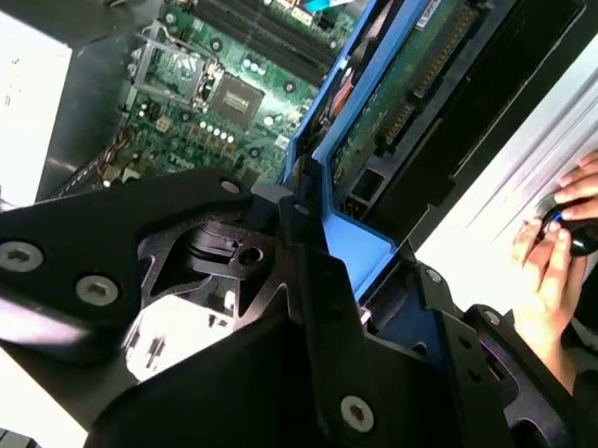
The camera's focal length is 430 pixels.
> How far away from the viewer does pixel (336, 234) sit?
5.3 in
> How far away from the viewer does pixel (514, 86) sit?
4.7 in
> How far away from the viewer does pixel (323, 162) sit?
6.3 in
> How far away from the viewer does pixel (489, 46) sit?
4.6 in
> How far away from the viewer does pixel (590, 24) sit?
9.0 in
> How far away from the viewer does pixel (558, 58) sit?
9.4 in
